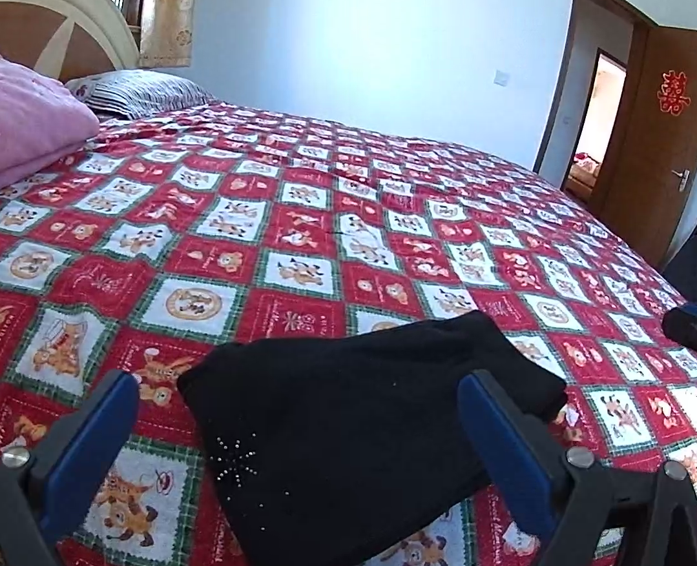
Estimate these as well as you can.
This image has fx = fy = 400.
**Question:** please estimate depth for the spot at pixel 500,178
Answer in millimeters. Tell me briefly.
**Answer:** Depth: 1298 mm.

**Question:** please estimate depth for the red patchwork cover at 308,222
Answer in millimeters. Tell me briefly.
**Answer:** Depth: 576 mm.

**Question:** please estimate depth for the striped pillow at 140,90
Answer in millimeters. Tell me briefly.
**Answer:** Depth: 1000 mm.

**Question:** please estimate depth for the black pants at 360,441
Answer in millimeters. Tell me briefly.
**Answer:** Depth: 254 mm.

